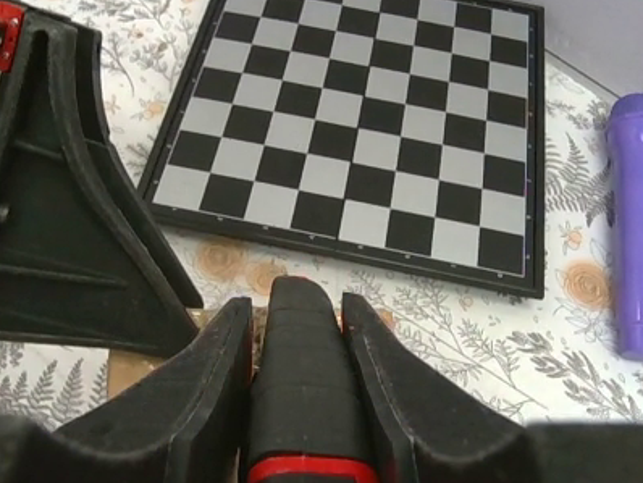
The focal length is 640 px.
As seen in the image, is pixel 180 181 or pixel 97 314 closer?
pixel 97 314

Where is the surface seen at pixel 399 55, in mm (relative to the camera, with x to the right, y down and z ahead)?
(71, -168, 573)

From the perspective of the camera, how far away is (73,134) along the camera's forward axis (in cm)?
18.8

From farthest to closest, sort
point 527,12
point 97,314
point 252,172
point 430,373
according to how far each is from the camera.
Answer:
point 527,12
point 252,172
point 97,314
point 430,373

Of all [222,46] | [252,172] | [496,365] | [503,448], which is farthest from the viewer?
[222,46]

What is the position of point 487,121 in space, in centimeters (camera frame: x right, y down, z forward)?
(14.2, -10.3, 54.6)

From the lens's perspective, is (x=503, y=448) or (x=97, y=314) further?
(x=97, y=314)

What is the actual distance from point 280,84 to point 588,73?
0.312 m

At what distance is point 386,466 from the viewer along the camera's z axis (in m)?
0.068

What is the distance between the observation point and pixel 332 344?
0.118 metres

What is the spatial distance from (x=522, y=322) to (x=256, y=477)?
433 millimetres

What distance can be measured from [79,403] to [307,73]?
1.062ft

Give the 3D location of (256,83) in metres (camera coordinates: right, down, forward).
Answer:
(-0.056, -0.136, 0.543)

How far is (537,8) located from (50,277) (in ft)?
1.852

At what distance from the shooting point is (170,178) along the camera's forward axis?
49.1cm

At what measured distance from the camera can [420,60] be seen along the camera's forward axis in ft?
1.878

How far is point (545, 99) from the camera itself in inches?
23.35

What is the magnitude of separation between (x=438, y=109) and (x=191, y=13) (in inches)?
10.10

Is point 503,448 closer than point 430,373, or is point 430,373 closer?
point 503,448

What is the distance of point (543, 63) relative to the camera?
584 millimetres

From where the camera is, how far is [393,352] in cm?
10.6

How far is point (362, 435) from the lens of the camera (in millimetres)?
90

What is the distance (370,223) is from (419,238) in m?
0.038
